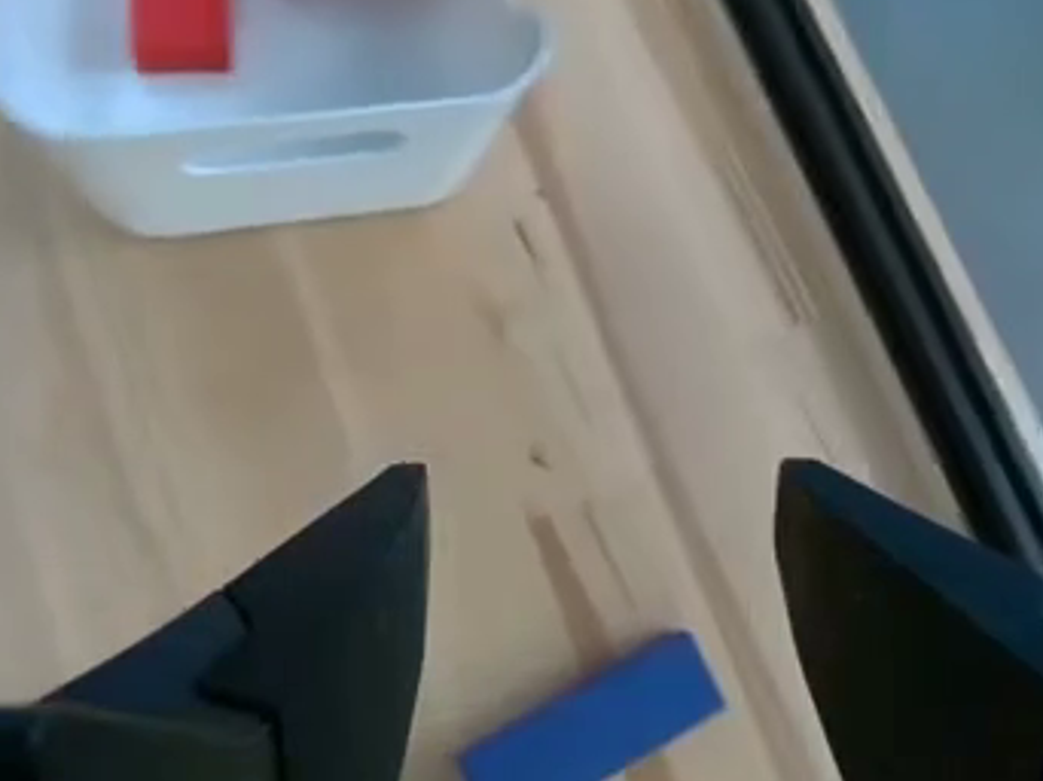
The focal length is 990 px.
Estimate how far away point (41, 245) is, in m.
0.297
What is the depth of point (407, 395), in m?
0.307
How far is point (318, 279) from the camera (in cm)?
31.2
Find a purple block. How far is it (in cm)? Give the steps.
Position in the image: (590, 733)
Opposite edges: (564, 690), (615, 773)
Size in the image = √((615 - 564)² + (773 - 690)²) = 97 px
Real size ≈ 2.7 cm
Depth = focal length · real size / size in the image = 990 · 2.7 / 97 = 27.6 cm
